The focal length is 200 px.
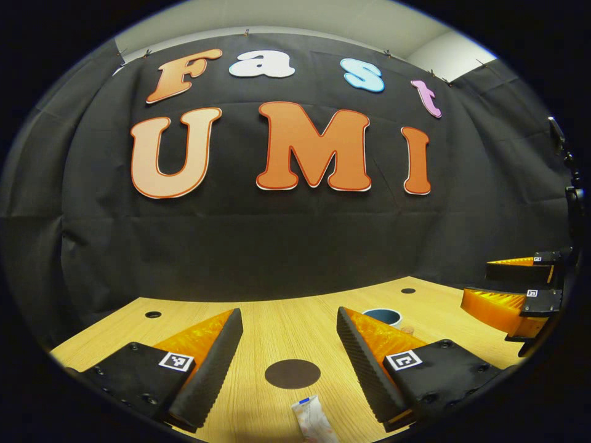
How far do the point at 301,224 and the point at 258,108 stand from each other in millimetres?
421

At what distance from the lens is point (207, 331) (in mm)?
93

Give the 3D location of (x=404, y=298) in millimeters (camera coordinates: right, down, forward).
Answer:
(350, 274, 512)

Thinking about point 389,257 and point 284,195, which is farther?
point 389,257

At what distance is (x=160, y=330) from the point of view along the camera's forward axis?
326 mm

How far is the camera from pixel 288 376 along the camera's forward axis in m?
0.227

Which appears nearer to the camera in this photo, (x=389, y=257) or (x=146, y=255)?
(x=146, y=255)

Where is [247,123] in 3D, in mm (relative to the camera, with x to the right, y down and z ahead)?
(-133, -319, 490)

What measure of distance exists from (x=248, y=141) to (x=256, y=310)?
0.550m

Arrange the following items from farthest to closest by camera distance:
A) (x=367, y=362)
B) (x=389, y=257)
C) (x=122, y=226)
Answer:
(x=389, y=257) → (x=122, y=226) → (x=367, y=362)

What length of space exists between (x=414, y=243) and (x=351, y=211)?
0.328m

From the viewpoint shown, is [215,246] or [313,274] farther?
[313,274]

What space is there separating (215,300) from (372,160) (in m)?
0.741

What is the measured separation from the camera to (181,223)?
49.8cm

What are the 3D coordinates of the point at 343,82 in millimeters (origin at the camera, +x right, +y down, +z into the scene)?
(179, -575, 533)

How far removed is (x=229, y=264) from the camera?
0.552 meters

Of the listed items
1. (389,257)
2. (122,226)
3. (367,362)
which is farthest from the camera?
(389,257)

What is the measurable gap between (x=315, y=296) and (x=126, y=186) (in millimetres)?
749

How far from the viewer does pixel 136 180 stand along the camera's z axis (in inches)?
17.13

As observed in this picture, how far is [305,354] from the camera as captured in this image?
0.301m

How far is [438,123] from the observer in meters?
0.637

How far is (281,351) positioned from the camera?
0.313 meters

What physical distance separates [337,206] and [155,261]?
609 mm
